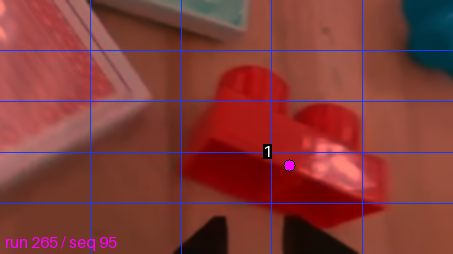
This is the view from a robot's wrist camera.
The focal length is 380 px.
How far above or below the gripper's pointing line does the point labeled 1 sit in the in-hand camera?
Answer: 16 mm up
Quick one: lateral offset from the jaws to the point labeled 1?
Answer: 11 mm to the right
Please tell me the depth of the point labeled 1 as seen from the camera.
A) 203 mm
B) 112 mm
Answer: B) 112 mm
